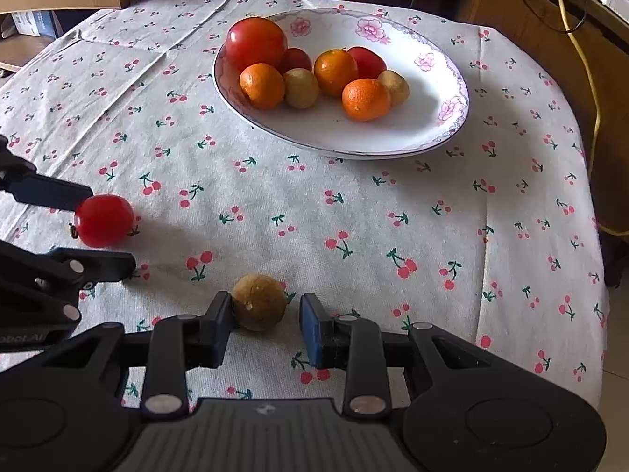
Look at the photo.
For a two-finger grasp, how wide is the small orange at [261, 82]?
About 0.026 m
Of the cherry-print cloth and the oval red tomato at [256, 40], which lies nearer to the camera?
The cherry-print cloth
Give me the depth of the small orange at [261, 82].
About 0.210 m
